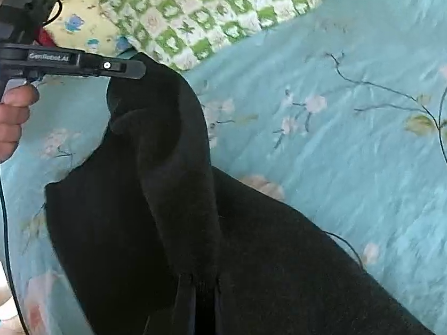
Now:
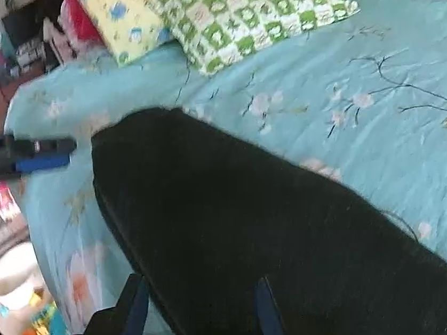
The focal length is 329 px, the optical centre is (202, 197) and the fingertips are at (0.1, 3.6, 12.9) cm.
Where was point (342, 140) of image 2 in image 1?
[289, 152]
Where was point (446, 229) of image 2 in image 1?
[396, 251]
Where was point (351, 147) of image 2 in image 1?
[297, 159]
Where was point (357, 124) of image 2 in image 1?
[307, 131]
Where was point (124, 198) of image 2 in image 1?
[68, 227]
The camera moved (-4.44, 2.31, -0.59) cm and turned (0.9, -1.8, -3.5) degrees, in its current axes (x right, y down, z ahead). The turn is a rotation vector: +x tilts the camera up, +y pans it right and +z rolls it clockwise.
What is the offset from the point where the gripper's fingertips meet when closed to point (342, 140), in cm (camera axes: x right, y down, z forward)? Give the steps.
Same point in image 1: (289, 152)
Lens distortion: too large to triangulate
Estimated depth ≈ 29.1 cm
Right of the camera ≈ 13.4 cm
Down from the camera ≈ -5.4 cm
Offset = (right, down, depth) − fingertips = (13.4, -5.4, 29.1) − (0.1, 3.6, 12.9) = (13.3, -9.0, 16.2) cm
Would the fingertips close on that exact spot? no
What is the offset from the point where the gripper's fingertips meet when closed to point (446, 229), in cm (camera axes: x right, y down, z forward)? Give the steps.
Same point in image 1: (396, 251)
Lens distortion: large, but it has little effect on this depth
Without the rotation = (396, 251) rotated by (-0.9, 1.8, 3.5) degrees = (407, 270)
Shift in y = 270 − 229 = 41 px
Pixels from centre = 270 − 197 = 73 px
Depth = (focal length × move down − pixels from centre × move ahead) / shift = (329 × 2.31 − 73 × (-0.59)) / 41 = (759.99 − (-43.07)) / 41 = 803.06 / 41 = 19.6 cm
Right of the camera ≈ 18.3 cm
Down from the camera ≈ 2.4 cm
Offset = (right, down, depth) − fingertips = (18.3, 2.4, 19.6) − (0.1, 3.6, 12.9) = (18.2, -1.2, 6.7) cm
Would the fingertips close on that exact spot? no
